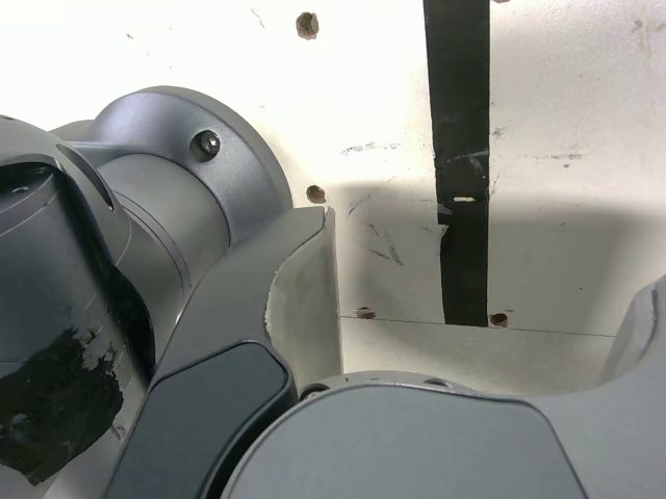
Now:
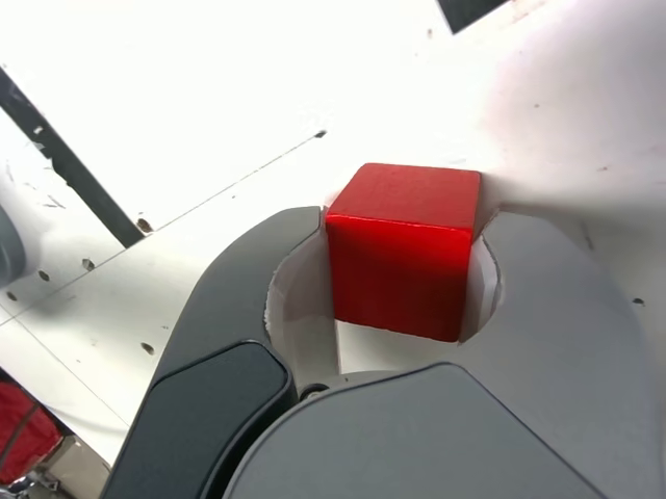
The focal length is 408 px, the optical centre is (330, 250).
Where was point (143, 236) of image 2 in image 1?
[485, 325]
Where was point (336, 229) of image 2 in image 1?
out of view
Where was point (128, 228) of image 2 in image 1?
[476, 314]
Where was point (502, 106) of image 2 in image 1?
out of view
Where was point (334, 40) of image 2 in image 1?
out of view
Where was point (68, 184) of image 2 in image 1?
[438, 253]
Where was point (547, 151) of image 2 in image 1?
out of view
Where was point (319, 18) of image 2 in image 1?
out of view
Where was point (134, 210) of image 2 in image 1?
[503, 306]
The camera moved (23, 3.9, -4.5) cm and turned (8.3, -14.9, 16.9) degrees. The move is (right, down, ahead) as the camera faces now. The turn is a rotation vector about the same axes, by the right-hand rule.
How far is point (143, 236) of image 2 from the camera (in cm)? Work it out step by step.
Match in image 1: (485, 325)
Lens distortion: small
Corrected for the turn = (485, 325) rotated by (-8.3, 14.9, -16.9) degrees = (659, 329)
Disparity in x = 659 − 143 = 516 px
Pixels from centre = 659 − 330 = 329 px
Depth = (focal length × move right − pixels from centre × move ahead) / disparity = (408 × 23 − 329 × (-4.5)) / 516 = (9384 − (-1480.5)) / 516 = 10864.5 / 516 = 21.1 cm
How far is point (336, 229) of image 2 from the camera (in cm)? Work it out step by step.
Match in image 1: out of view, so can't triangulate
Estimated depth ≈ 11.2 cm
